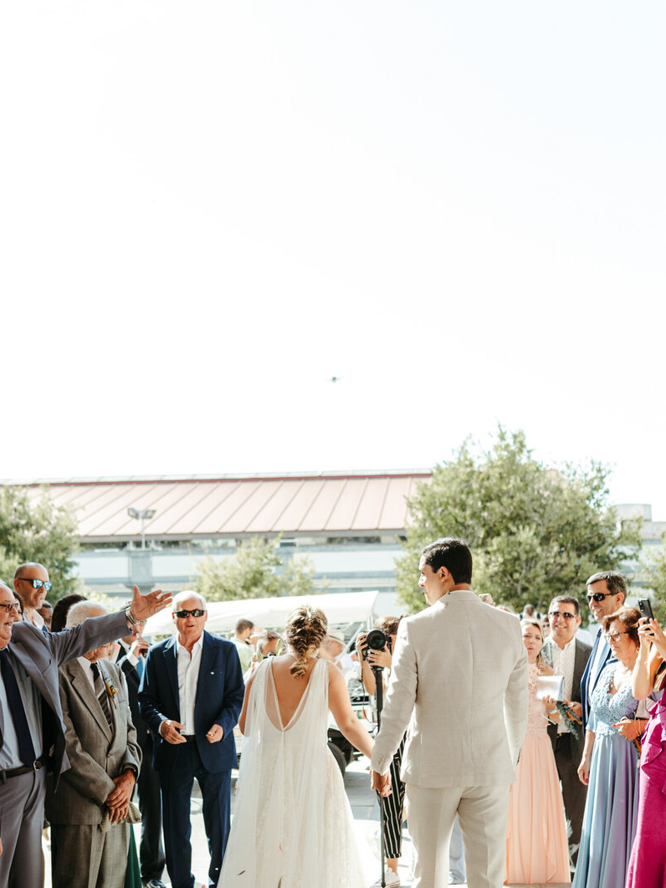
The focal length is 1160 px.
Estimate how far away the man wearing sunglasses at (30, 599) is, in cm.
647.3
